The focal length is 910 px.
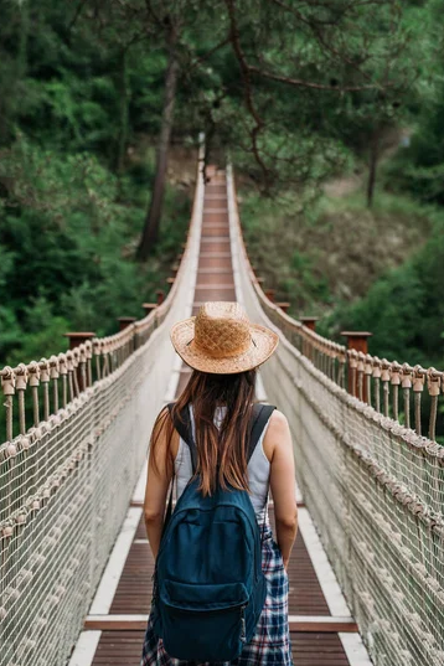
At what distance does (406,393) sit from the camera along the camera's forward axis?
9.35 ft

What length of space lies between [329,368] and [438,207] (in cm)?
2268

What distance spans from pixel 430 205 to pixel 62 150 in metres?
10.7

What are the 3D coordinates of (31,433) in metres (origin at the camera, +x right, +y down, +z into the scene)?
(-0.51, 0.27, 2.44)

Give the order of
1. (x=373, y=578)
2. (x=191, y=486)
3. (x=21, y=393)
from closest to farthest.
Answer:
1. (x=191, y=486)
2. (x=21, y=393)
3. (x=373, y=578)

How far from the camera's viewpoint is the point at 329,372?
5.03 meters

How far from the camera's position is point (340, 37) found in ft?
24.2

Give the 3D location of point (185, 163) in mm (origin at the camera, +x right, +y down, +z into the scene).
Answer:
(-1121, -5208, 27783)

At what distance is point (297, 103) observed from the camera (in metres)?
8.22

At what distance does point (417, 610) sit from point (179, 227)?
861 inches

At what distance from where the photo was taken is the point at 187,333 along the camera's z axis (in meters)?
2.20

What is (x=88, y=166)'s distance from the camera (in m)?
10.2

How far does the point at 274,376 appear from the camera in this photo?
8026 millimetres

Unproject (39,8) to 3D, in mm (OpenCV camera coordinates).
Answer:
(-4519, -8028, 22378)

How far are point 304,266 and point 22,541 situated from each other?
20.7 m

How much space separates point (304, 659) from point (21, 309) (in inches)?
635

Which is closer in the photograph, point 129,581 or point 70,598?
point 70,598

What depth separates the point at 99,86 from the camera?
25.9 meters

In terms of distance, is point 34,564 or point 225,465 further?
point 34,564

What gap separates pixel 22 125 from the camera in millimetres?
23787

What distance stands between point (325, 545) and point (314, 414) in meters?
0.69

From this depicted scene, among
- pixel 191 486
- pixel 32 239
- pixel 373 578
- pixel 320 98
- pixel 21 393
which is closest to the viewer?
pixel 191 486

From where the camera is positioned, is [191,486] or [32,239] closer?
[191,486]
